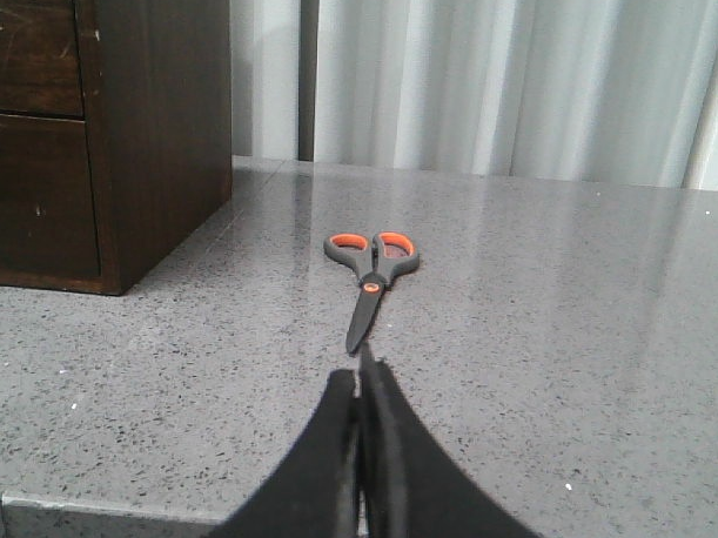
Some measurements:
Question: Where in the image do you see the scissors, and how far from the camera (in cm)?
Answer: (371, 268), 43.3 centimeters

